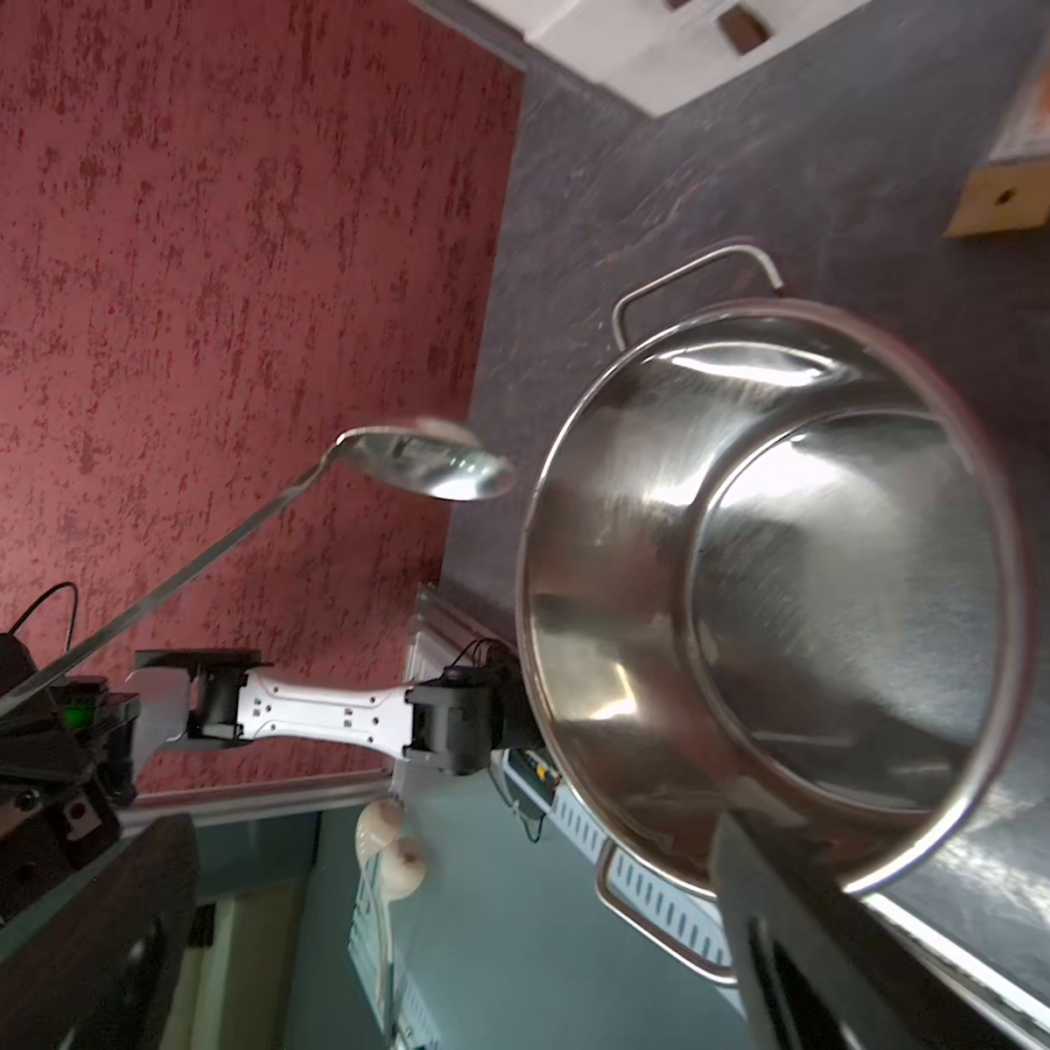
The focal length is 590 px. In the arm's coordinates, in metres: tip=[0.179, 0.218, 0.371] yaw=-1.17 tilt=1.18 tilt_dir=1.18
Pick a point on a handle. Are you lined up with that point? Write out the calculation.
Handle: at (698, 964)
Where the gripper would land, going straight down: (962, 773)
Offset right in the picture ≈ -0.112 m
Offset up in the picture ≈ -0.087 m
Picture right, in the arm's axes = (cos(yaw), sin(yaw)) = (cos(-1.17), sin(-1.17)) = (0.390, -0.921)
Picture up, in the arm's axes = (-sin(yaw), cos(yaw)) = (0.921, 0.390)
Move = offset right × picture right + offset up × picture up = -0.112 × (0.390, -0.921) + (-0.087) × (0.921, 0.390) = (-0.124, 0.069) m
Goal = tip + move = (0.179, 0.218) + (-0.124, 0.069) = (0.055, 0.287) m
Distance to move = √((-0.124)² + 0.069²) = 0.142 m
Lined up (within 0.02 m)? 0.142 ≥ 0.02, so no
